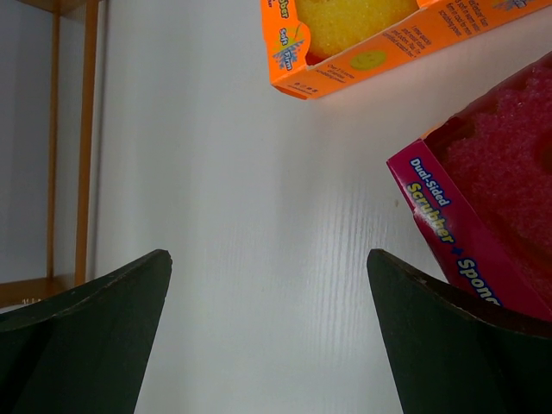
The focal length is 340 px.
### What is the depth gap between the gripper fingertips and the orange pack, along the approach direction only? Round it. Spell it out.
eight centimetres

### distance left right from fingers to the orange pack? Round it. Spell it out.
eight centimetres to the right

